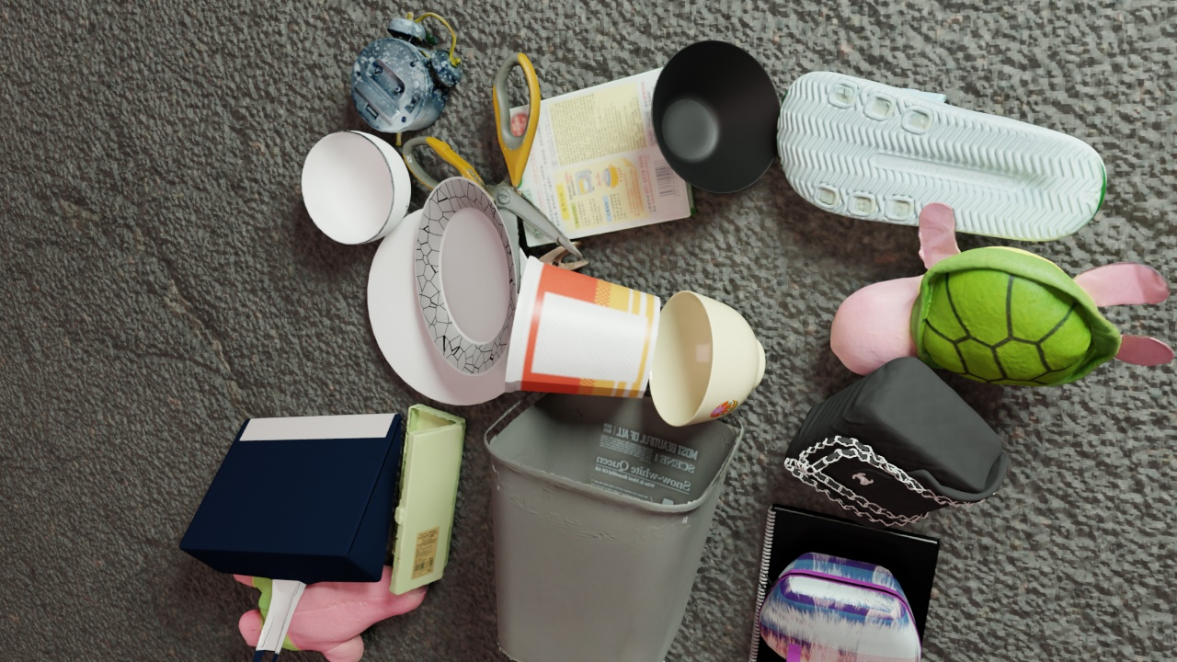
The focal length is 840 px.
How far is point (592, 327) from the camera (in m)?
0.703
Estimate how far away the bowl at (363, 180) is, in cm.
86.3
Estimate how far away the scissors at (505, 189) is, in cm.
79.8
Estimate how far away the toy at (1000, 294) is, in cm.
62.9
